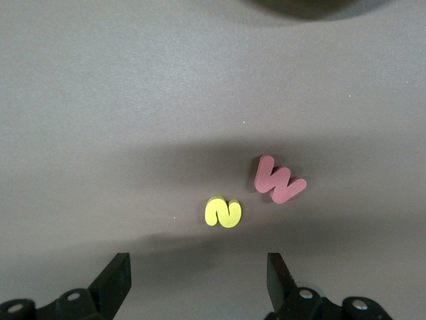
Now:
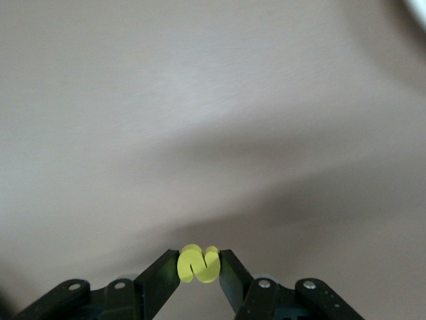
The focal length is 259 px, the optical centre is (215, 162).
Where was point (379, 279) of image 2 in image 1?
[132, 208]
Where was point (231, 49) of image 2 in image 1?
out of view
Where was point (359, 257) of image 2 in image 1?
[112, 178]
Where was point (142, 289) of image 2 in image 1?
on the gripper
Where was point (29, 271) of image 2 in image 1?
out of view
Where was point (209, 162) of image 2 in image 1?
out of view
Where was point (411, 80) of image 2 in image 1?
out of view
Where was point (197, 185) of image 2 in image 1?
out of view
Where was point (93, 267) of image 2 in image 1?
out of view
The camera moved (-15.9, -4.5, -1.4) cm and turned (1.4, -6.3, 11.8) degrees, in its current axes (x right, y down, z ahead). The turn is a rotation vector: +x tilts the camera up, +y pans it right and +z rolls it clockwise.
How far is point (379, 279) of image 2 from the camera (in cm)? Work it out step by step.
Match in image 1: (132, 208)
Lens distortion: small
Corrected for the turn = (132, 208) rotated by (-1.4, 6.3, -11.8) degrees = (173, 226)
Disparity in x = 173 − 379 = -206 px
Pixels from centre = 173 − 215 = -42 px
Depth = (focal length × move right − pixels from centre × move ahead) ÷ disparity = (259 × (-15.9) − (-42) × (-1.4)) ÷ (-206) = (-4118.1 − 58.8) ÷ (-206) = -4176.9 ÷ (-206) = 20.3 cm
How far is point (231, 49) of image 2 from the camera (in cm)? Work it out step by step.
Match in image 1: out of view, so can't triangulate
Estimated depth ≈ 17.8 cm
